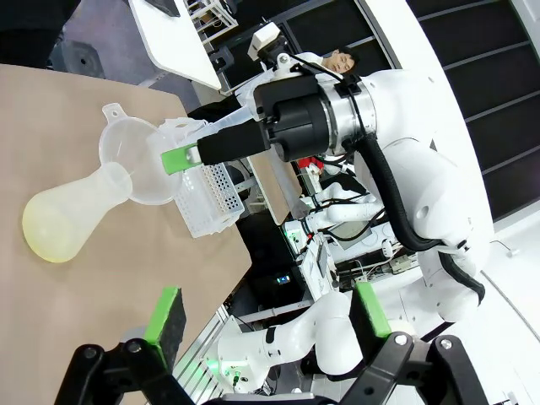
Prompt: What's the z-distance of pixel 328,278 from the camera in meters? Round it.
Response: 2.3

Prompt: If I drew a straight line from pixel 499,234 to pixel 503,210, how long would it be in meters? Round it.
Response: 0.4

Prompt: Report the point-to-point distance between pixel 480,113 and pixel 233,329. I need it in meters. Round it.
Response: 5.1

Prompt: does pixel 233,329 exceed 0.4 meters in distance from the camera
Write 1 for yes and 0 for no.
Response: 1

Prompt: Could you check which is nearer to the camera, pixel 499,234 or pixel 467,36?
Response: pixel 467,36

Prompt: Depth reading at pixel 503,210 in meters? Round it.
Response: 4.4

